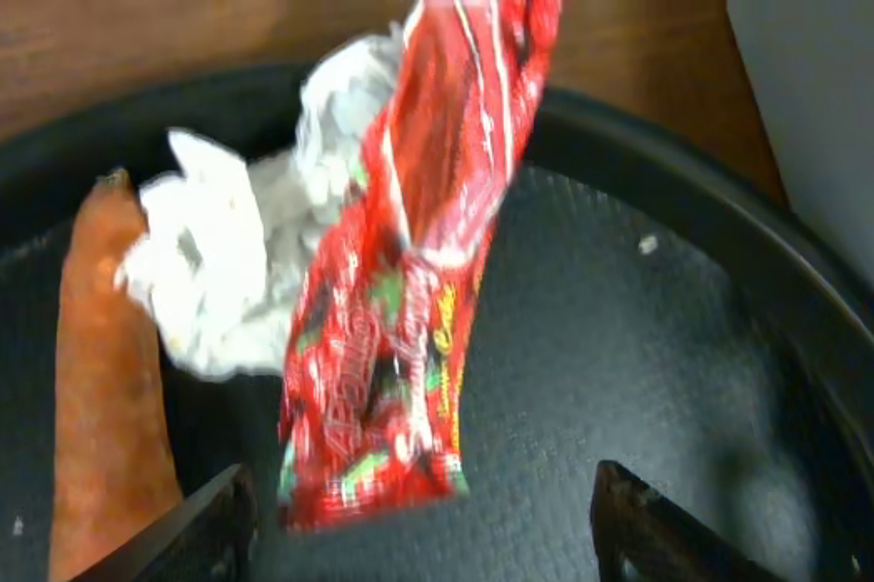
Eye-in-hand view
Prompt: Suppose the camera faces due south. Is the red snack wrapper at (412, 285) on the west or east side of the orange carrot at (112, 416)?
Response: west

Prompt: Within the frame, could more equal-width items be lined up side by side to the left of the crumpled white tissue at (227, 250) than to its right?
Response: no

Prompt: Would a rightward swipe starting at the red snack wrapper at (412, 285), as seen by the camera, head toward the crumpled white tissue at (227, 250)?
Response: no

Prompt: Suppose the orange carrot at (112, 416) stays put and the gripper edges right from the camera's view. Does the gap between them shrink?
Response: no

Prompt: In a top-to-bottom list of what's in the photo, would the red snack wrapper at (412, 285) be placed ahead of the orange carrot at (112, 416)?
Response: yes

